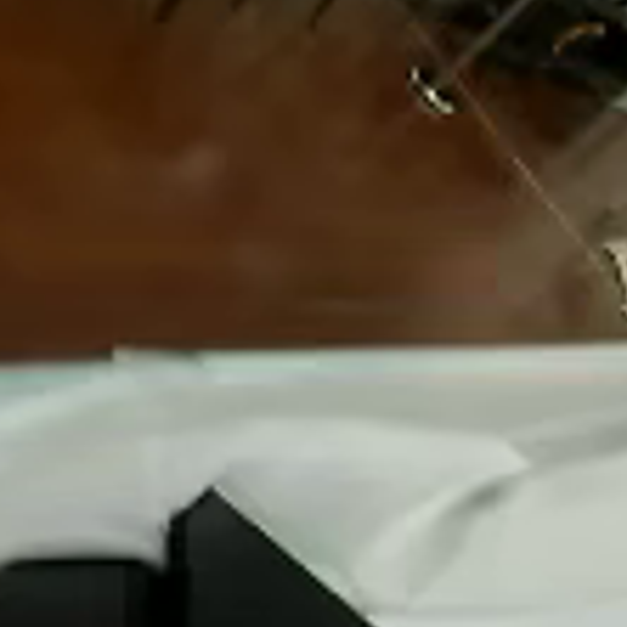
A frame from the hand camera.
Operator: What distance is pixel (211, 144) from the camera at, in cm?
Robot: I'd say 324.8 cm.
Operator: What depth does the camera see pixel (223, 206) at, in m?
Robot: Maybe 3.079 m.
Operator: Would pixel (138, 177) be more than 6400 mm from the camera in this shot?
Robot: no
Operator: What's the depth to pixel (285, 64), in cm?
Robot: It's roughly 389.8 cm from the lens.
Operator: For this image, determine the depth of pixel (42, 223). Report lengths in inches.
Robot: Roughly 98.9 in.
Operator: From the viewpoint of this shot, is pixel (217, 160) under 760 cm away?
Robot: yes
